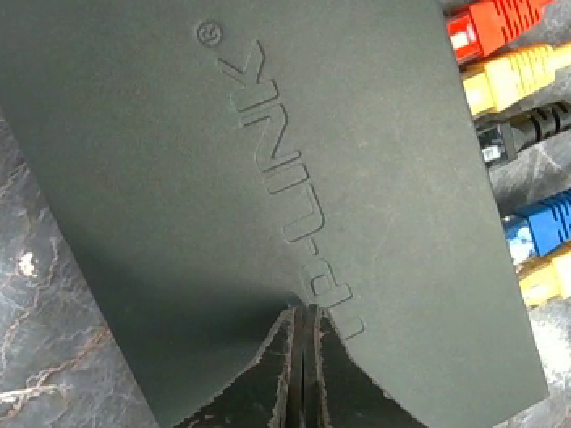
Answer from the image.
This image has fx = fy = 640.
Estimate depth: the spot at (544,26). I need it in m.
roughly 0.185 metres
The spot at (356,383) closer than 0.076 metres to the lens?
nope
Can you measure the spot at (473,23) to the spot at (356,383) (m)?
roughly 0.104 metres
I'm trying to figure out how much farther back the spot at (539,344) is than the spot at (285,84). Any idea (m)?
roughly 0.059 metres
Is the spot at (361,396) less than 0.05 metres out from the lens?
nope
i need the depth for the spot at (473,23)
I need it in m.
roughly 0.162 metres
